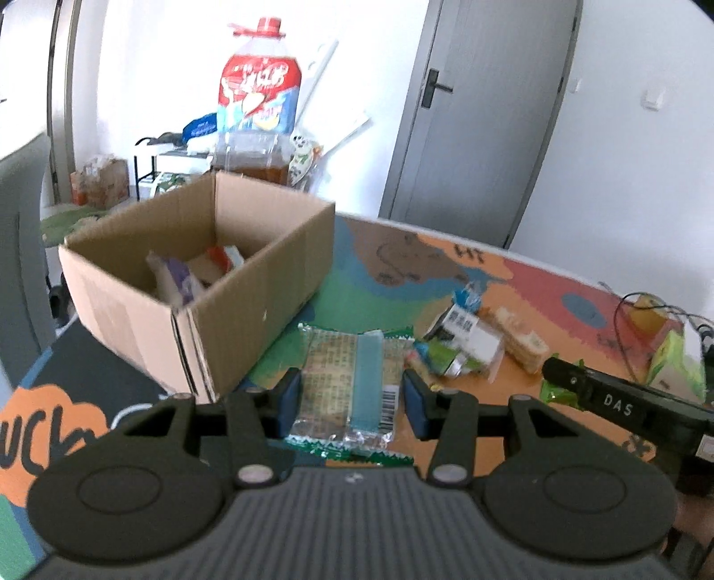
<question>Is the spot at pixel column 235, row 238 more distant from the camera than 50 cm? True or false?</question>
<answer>False</answer>
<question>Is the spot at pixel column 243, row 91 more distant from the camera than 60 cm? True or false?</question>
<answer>False</answer>
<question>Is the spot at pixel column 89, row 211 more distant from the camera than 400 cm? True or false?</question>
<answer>False</answer>
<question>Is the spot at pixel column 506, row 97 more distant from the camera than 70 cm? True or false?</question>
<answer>True</answer>
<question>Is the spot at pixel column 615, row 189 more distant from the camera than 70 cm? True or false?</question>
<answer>True</answer>
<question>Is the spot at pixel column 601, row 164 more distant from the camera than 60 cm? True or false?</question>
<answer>True</answer>
